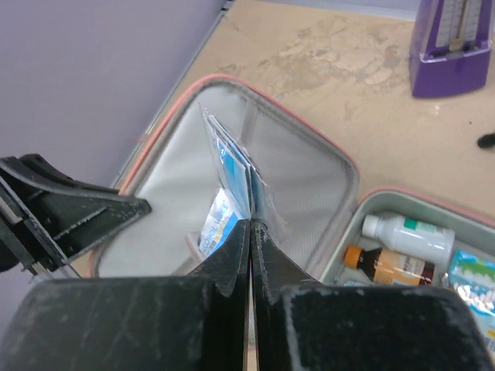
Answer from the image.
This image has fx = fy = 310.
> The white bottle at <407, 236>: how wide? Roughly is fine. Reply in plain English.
The breadth of the white bottle at <407, 236> is about 44 mm.
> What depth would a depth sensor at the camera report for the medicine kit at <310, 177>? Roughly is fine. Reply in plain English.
Along the camera's viewing axis, the medicine kit at <310, 177> is 325 mm out.
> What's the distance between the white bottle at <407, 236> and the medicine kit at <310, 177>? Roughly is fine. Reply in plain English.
The distance of the white bottle at <407, 236> from the medicine kit at <310, 177> is about 146 mm.
